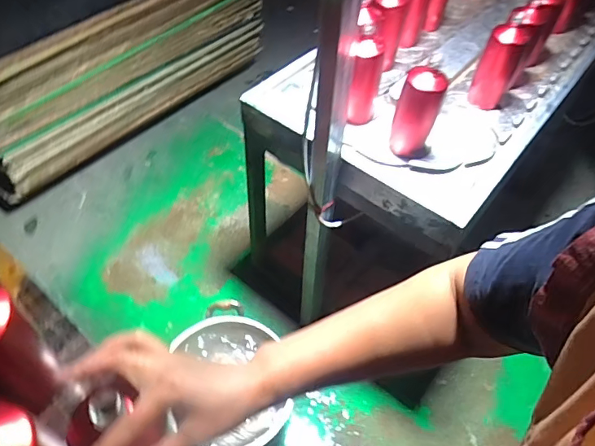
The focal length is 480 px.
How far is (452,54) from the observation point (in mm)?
1268

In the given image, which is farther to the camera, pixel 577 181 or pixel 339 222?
pixel 577 181

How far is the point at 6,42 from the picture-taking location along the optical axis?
1523mm

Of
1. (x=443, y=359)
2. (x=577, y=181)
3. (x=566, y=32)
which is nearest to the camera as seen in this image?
(x=443, y=359)

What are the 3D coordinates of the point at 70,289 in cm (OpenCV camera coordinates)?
(-73.0, 21.3, 154.8)

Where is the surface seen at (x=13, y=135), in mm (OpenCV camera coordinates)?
(-892, -275, 1514)

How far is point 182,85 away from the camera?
2096 mm

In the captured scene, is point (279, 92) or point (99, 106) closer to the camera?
point (279, 92)

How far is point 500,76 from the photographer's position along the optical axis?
105.0 cm

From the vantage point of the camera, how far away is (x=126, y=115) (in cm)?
187.3

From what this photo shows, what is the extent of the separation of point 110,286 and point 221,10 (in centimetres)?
132.9

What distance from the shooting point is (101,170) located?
1873mm

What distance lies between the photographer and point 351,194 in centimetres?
101.4

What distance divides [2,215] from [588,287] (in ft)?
6.06

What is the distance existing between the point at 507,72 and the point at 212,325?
36.87 inches

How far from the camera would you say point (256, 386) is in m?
0.41

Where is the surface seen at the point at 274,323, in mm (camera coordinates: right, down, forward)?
(-71, 314, 1498)

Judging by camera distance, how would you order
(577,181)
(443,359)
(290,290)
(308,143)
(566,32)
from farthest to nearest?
(577,181) > (290,290) > (566,32) > (308,143) > (443,359)

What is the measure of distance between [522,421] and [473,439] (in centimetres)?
13.9

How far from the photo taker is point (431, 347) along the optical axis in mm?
422

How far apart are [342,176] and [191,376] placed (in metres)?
0.66

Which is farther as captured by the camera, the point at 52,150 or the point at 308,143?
the point at 52,150

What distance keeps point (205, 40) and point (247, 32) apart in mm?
287
